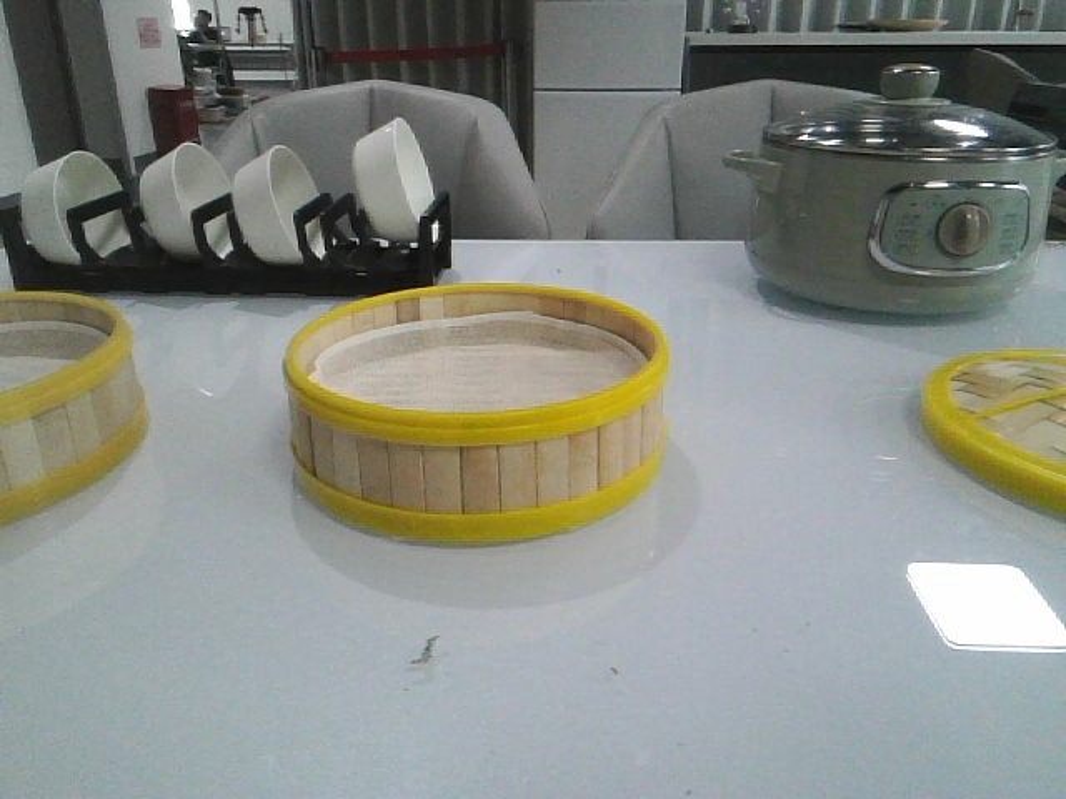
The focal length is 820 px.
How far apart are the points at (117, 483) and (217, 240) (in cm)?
45.4
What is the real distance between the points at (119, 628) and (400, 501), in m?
0.131
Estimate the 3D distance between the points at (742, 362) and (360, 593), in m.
0.365
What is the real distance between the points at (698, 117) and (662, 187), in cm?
12.0
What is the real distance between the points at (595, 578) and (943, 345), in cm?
42.9
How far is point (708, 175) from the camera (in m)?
1.083
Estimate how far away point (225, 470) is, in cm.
47.8
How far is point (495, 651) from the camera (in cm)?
34.0
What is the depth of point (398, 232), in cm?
74.7
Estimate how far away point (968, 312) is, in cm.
66.7
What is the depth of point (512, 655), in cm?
33.8
